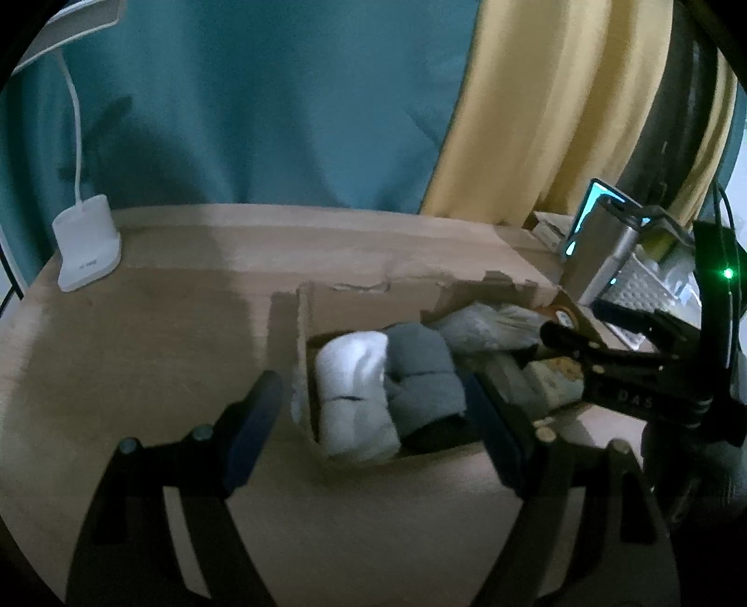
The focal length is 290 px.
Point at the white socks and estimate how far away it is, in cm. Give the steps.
Position in the image: (354, 387)
Edges: (320, 401), (386, 394)
Apparent size = √((386 - 320)² + (401 - 394)²) = 66 px
Actual size ≈ 4.0 cm
Depth = focal length × actual size / apparent size = 290 × 4.0 / 66 = 17.6 cm
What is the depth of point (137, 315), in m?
0.215
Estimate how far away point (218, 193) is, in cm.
37.2
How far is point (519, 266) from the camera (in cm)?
40.6
